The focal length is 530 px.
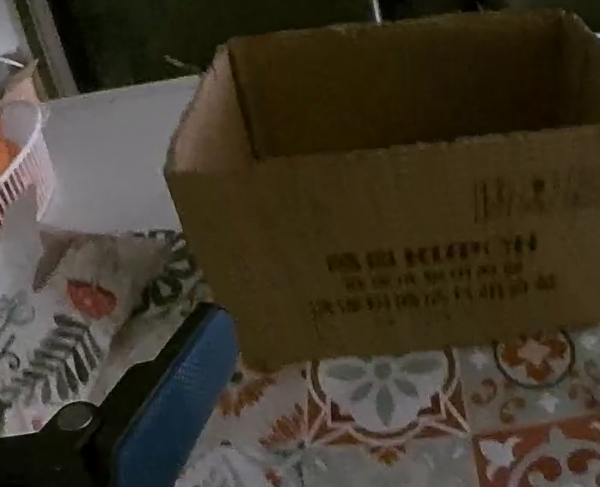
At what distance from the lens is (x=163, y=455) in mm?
88

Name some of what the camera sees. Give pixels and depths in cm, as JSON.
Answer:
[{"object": "open cardboard box", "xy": [420, 197], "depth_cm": 22.1}]

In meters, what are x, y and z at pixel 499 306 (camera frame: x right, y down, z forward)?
(0.107, 0.036, 0.274)

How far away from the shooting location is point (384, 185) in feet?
0.72

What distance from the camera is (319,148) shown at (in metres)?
0.38

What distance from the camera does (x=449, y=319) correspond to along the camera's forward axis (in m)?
0.28

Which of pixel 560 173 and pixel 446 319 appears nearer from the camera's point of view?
pixel 560 173

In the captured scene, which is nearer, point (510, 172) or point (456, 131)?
point (510, 172)

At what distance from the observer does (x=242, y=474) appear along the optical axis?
11.10 inches

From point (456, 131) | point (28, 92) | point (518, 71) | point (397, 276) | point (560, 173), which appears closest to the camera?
point (560, 173)

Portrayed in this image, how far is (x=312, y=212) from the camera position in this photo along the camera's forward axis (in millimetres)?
234

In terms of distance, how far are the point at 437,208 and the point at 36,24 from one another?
171.3 centimetres

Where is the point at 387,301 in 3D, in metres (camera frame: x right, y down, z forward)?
(0.045, 0.030, 0.274)

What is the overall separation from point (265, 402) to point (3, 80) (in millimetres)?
1639

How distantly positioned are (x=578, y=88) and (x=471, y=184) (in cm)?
14.4

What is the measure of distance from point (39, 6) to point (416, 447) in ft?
5.75

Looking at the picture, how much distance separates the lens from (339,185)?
0.726 feet

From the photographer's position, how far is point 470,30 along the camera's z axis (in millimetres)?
301
